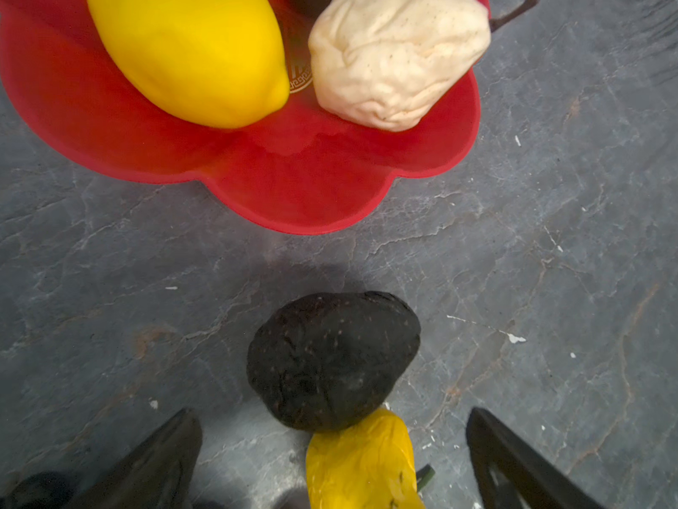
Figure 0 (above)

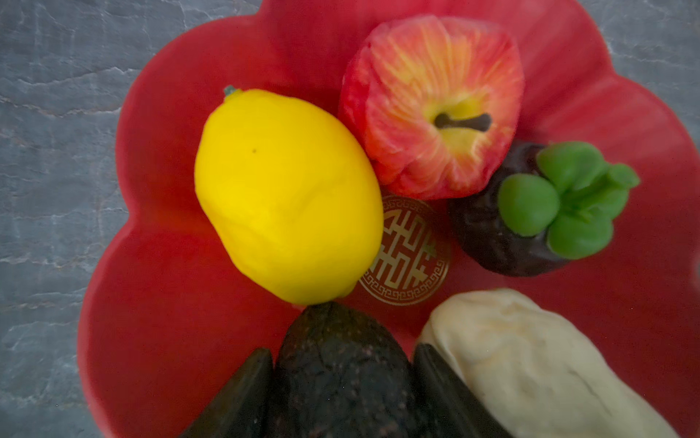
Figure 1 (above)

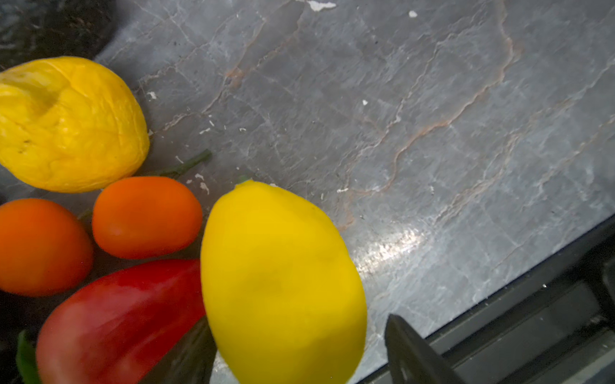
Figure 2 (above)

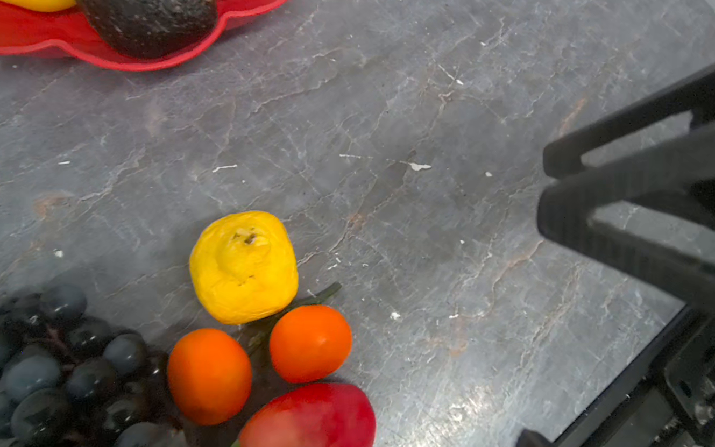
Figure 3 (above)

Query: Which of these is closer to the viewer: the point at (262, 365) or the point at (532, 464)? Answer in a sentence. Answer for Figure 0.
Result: Checking the point at (262, 365) against the point at (532, 464), the one with less depth is the point at (532, 464).
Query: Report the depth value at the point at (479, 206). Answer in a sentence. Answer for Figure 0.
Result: Along the camera's viewing axis, the point at (479, 206) is 0.217 meters out.
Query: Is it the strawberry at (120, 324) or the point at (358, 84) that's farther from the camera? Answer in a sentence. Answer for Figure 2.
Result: Between the strawberry at (120, 324) and the point at (358, 84), the object deeper in the scene is the point at (358, 84).
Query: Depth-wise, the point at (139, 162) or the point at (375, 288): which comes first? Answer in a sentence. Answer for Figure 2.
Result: Looking at the point at (139, 162) and the point at (375, 288), what sits nearer the lens is the point at (139, 162).
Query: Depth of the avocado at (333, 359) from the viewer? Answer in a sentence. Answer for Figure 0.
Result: As far as I can tell, the avocado at (333, 359) is 0.111 meters from the camera.
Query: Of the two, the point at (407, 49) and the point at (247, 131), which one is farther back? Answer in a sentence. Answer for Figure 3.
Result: Of the point at (407, 49) and the point at (247, 131), the more remote from the camera is the point at (407, 49).
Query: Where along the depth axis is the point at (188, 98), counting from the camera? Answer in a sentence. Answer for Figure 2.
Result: The point at (188, 98) appears at a camera distance of 0.135 meters.
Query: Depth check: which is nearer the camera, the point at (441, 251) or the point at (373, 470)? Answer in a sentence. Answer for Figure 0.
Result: Of the point at (441, 251) and the point at (373, 470), nearest the camera position is the point at (373, 470).
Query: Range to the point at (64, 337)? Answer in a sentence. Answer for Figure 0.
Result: The depth of the point at (64, 337) is 0.131 meters.
